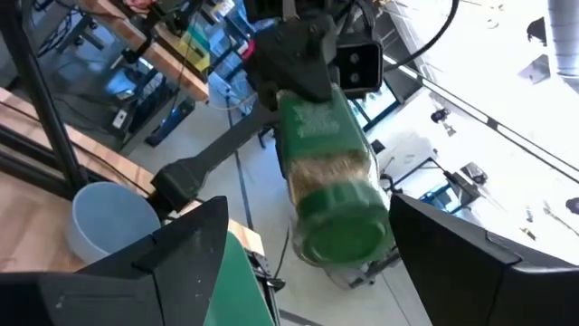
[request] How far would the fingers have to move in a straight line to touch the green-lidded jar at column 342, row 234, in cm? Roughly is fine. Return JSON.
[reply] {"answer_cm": 2}
